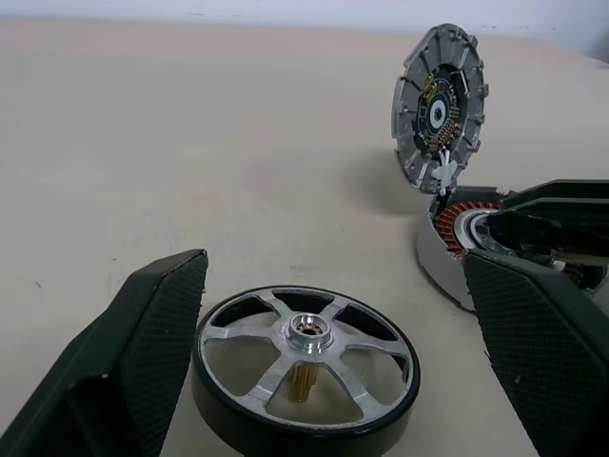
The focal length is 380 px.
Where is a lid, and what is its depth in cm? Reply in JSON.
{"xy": [441, 90], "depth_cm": 21.4}
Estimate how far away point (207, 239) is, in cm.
21.7
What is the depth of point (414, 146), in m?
0.204
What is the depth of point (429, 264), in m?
0.201
